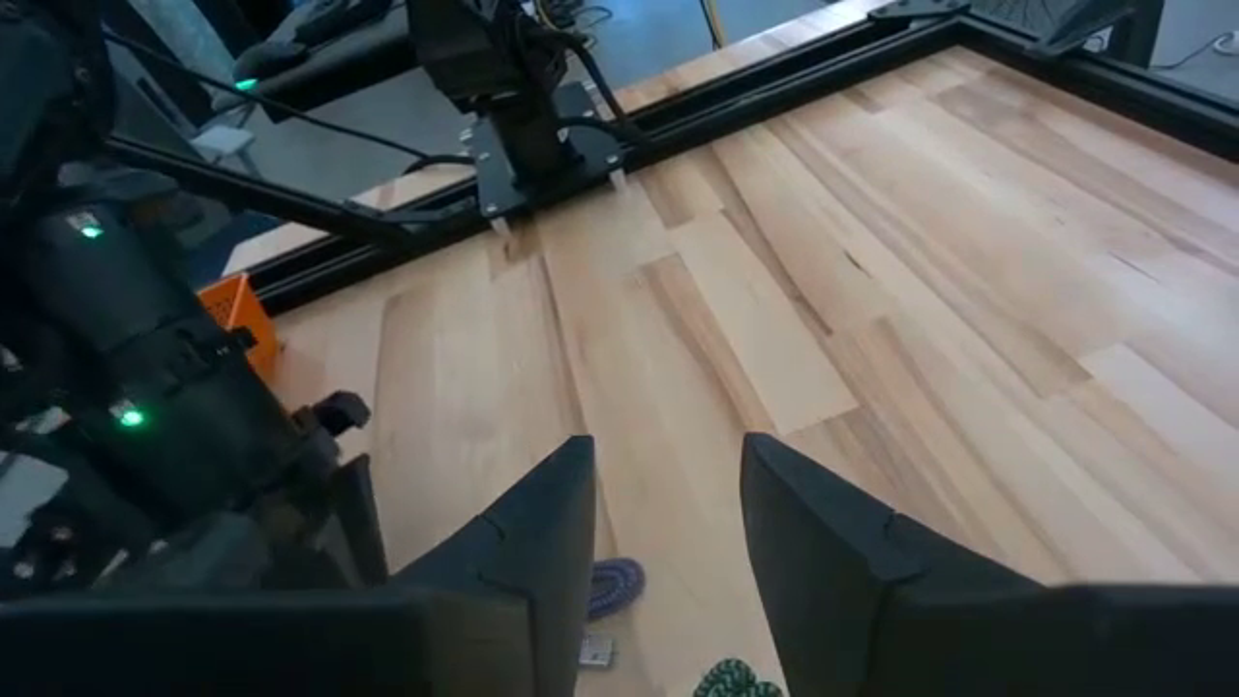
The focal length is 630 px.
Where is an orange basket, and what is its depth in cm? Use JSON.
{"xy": [229, 301], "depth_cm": 48.9}
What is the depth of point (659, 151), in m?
0.53
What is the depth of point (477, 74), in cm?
45.0
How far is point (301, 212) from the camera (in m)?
0.49
